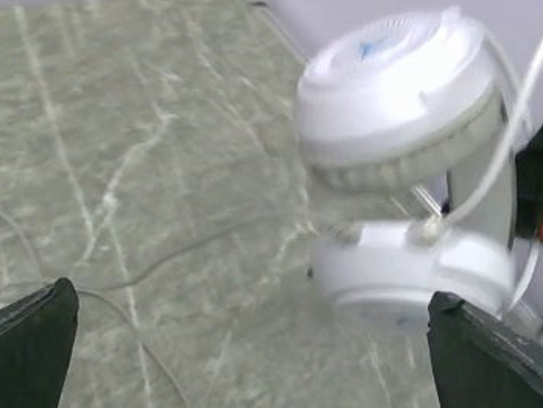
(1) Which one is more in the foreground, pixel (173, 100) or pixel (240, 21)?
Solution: Pixel (173, 100).
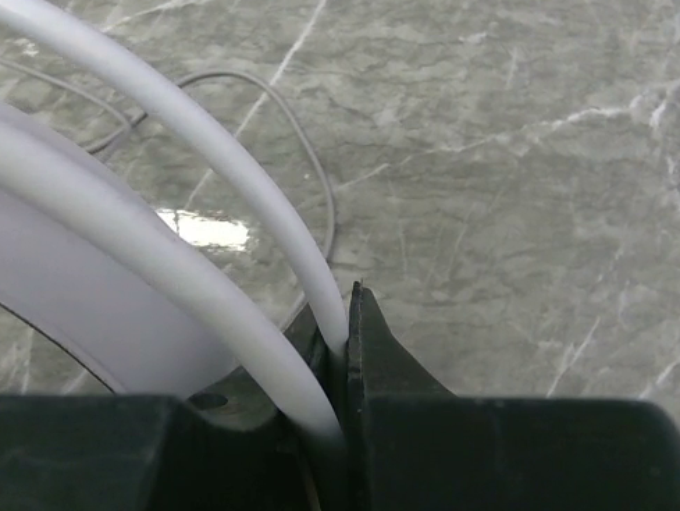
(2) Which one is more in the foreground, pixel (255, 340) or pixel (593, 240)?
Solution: Pixel (255, 340).
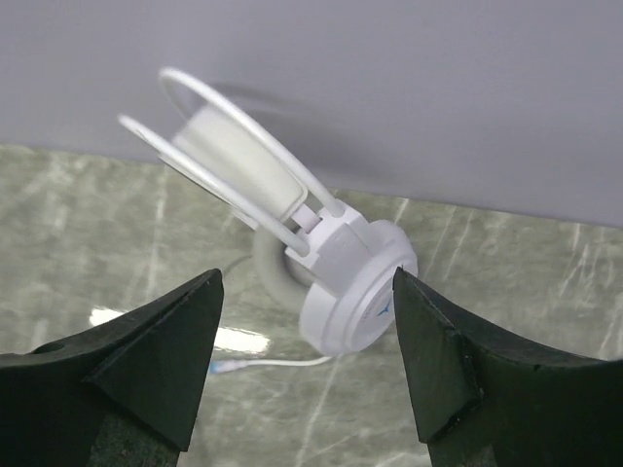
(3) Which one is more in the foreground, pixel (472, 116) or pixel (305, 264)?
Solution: Pixel (305, 264).
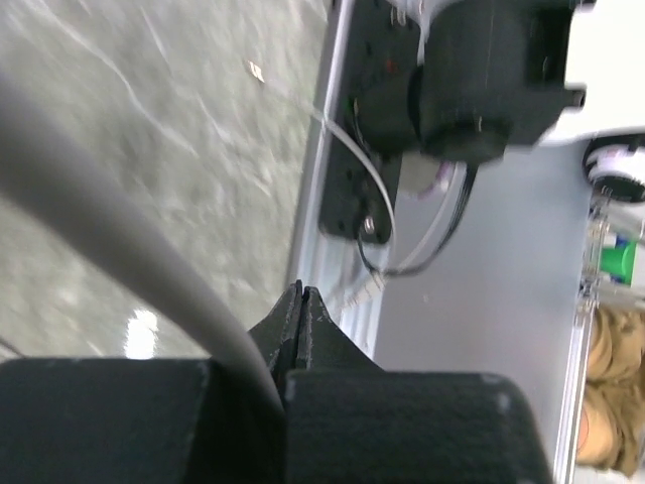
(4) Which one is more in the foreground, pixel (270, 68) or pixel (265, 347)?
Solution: Pixel (265, 347).
